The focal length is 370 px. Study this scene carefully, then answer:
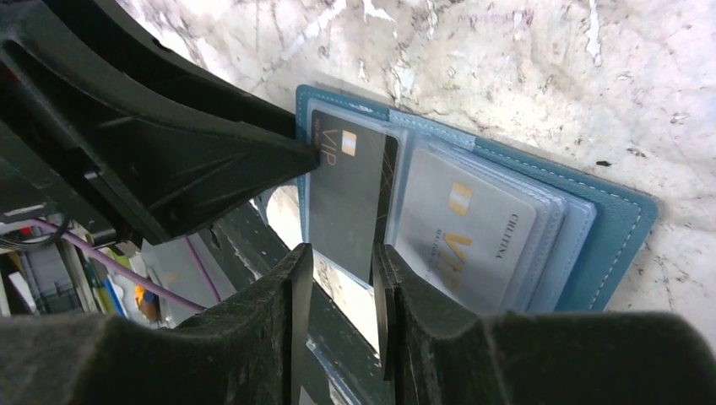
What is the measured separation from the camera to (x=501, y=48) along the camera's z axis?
0.122 m

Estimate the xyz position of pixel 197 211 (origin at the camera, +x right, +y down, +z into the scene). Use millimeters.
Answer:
(-79, 3, 175)

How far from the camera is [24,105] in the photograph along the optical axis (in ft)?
0.406

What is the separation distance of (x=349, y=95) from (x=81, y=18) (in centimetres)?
11.4

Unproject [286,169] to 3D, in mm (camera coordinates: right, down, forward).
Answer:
(-37, -18, 182)

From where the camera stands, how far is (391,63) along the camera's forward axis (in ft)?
0.515

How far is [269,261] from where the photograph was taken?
1.015ft

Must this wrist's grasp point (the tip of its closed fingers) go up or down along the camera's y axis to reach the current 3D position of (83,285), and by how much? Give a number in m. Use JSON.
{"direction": "down", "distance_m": 0.428}

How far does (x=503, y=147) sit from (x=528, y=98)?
0.69 inches

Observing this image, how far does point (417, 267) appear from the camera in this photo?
15.7cm

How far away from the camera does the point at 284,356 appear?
0.291 ft

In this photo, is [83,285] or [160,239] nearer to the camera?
[160,239]

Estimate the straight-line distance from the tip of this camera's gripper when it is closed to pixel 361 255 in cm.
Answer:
4.0

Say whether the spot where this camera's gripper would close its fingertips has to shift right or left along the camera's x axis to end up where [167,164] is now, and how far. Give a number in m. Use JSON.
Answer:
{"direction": "left", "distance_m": 0.076}

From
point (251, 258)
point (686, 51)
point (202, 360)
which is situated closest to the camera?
point (202, 360)

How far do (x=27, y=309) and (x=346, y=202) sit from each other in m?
2.520

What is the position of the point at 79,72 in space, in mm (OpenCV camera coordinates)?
(-89, -42, 115)

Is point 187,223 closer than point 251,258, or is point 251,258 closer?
point 187,223

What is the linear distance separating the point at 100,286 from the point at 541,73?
2.457m

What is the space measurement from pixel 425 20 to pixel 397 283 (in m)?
0.101

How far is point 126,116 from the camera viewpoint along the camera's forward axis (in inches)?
5.31

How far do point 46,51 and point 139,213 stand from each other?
0.224 feet

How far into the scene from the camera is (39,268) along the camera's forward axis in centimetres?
202.4

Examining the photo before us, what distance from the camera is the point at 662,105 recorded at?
96mm

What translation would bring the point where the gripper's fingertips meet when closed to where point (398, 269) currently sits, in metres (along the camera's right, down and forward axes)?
(0.018, 0.001, -0.038)

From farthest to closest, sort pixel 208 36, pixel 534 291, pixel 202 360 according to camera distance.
pixel 208 36
pixel 534 291
pixel 202 360

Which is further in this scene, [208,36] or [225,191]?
[208,36]
